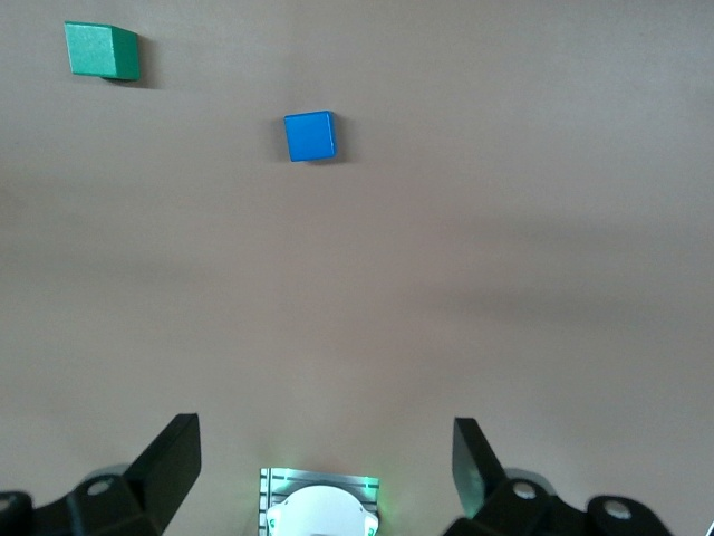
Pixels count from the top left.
how wide would u say the blue block at pixel x=310, y=131 is
Use cm.
=> 5.2
Depth reading at the blue block at pixel x=310, y=131 (cm)?
=> 46.7
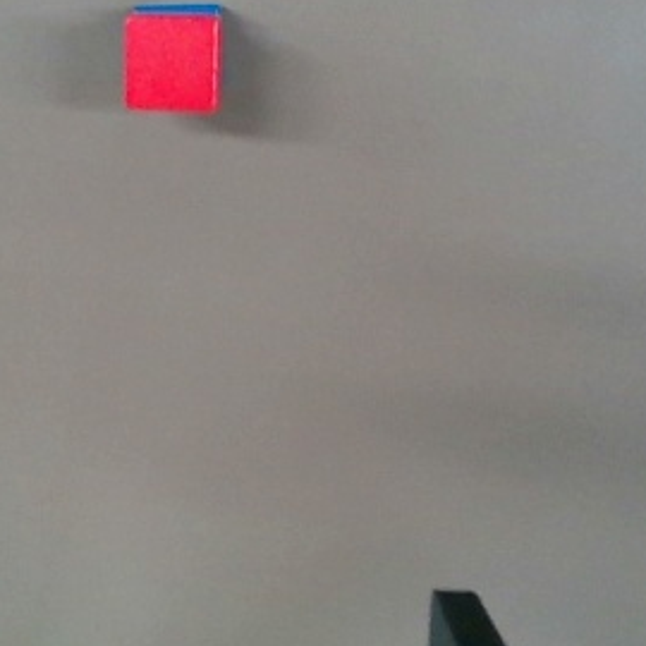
how wide would u say the red block at pixel x=171, y=39 is
Use cm.
=> 5.2
Depth reading at the red block at pixel x=171, y=39 (cm)?
=> 49.0
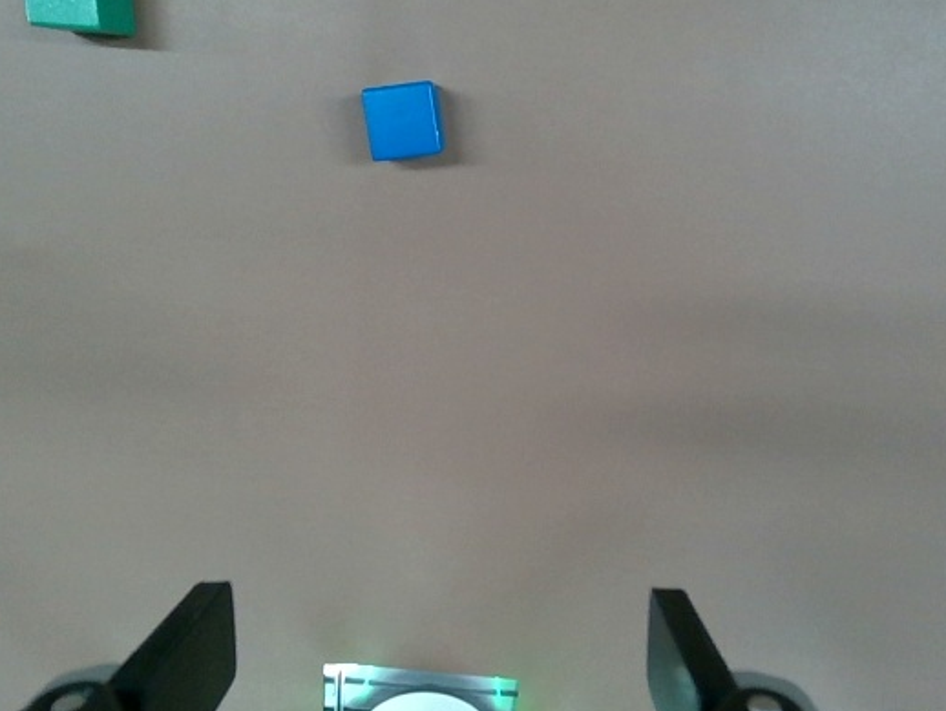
Depth reading at the blue block at pixel x=404, y=116 (cm)?
=> 49.1
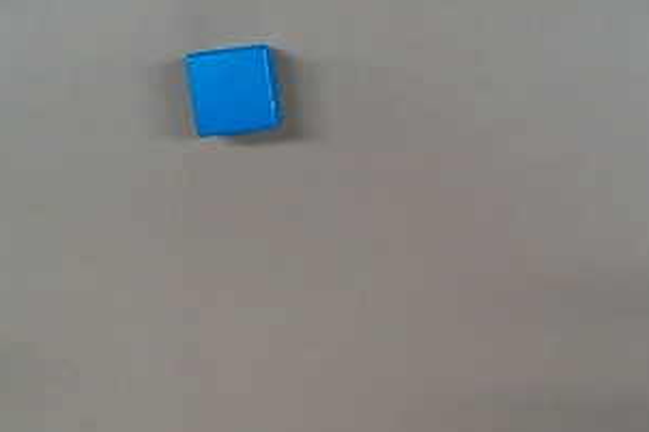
Depth reading at the blue block at pixel x=235, y=93 (cm)?
=> 49.9
